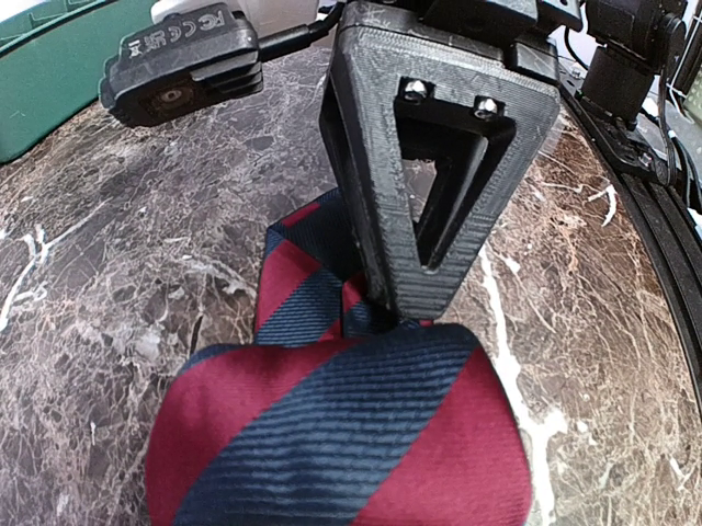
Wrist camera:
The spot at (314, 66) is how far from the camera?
It's roughly 295 millimetres from the lens.
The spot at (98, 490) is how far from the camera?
It's roughly 89 millimetres from the lens.
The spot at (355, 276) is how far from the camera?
It's roughly 142 millimetres from the lens.
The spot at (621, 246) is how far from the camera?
It's roughly 178 millimetres from the lens.
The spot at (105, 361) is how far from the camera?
It's roughly 119 millimetres from the lens.
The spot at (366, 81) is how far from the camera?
It's roughly 86 millimetres from the lens.
